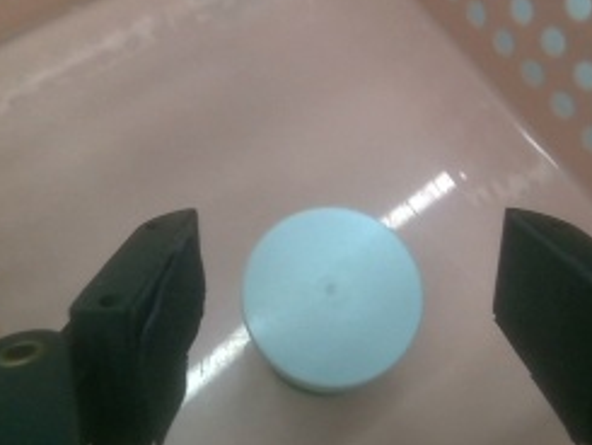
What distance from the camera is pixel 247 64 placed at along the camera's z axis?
0.672 feet

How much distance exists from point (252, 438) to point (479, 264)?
9.3 cm

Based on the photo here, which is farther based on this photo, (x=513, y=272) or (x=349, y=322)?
(x=349, y=322)

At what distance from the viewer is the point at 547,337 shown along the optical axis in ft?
0.273

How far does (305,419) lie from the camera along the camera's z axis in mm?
162

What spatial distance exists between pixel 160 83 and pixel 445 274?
0.420ft

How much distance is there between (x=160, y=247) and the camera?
0.284ft

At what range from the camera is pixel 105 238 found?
7.19 inches

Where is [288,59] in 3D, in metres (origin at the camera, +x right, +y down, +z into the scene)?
(-0.003, -0.064, 0.205)

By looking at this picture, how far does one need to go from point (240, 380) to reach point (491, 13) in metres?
0.150

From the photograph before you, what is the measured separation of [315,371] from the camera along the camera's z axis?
11.1cm

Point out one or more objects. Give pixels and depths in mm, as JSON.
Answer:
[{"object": "small white-capped bottle", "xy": [332, 298], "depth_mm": 117}]

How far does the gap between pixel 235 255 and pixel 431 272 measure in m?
0.067

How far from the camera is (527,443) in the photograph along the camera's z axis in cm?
15.9

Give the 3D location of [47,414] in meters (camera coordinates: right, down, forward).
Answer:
(-0.027, 0.021, 0.056)

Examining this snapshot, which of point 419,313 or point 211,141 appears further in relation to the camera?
point 211,141

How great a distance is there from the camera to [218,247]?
181mm

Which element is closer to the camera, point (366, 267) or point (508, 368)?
point (366, 267)
